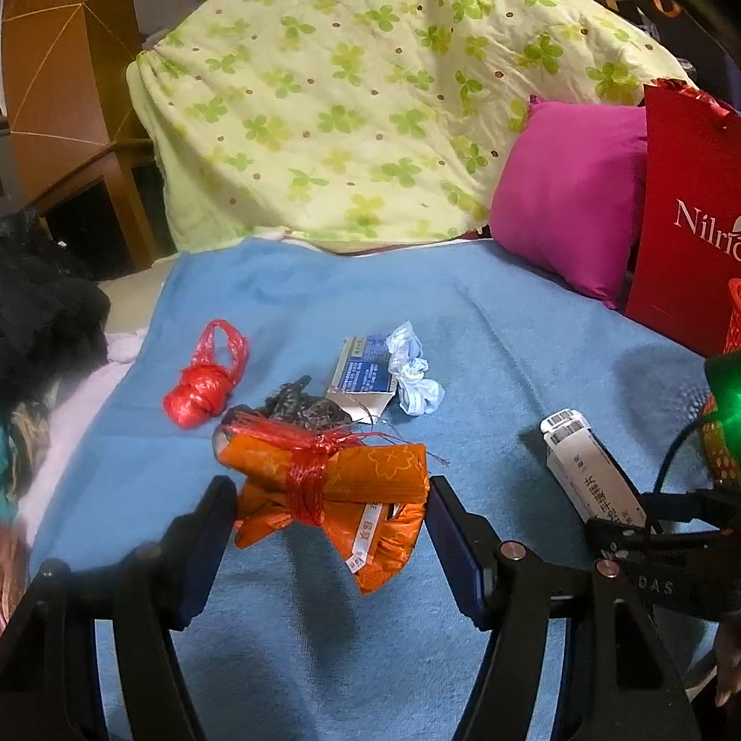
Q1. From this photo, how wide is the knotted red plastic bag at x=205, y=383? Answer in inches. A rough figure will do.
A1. 2 in

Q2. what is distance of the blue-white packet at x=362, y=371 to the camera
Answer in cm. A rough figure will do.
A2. 31 cm

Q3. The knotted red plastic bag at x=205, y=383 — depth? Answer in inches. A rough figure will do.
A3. 13 in

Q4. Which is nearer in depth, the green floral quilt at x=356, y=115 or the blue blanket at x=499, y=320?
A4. the blue blanket

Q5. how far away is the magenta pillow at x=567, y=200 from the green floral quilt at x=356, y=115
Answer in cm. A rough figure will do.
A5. 65 cm

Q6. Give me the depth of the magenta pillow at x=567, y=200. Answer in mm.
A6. 366 mm

